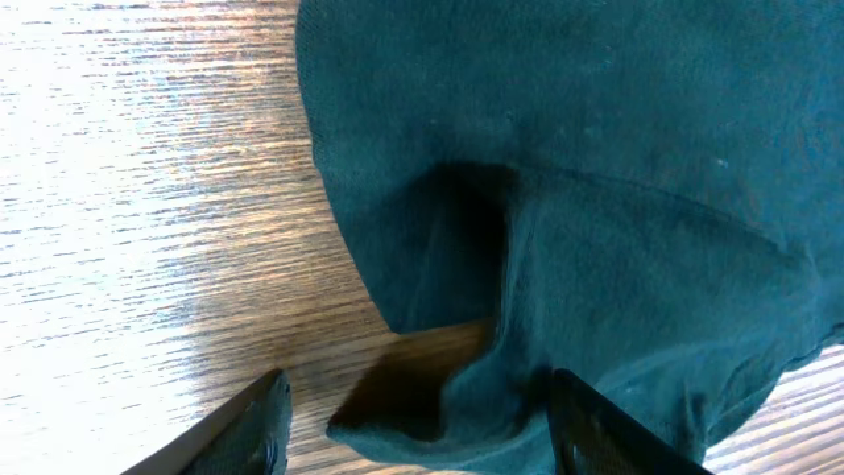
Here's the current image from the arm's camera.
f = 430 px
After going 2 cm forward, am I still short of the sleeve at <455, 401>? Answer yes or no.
no
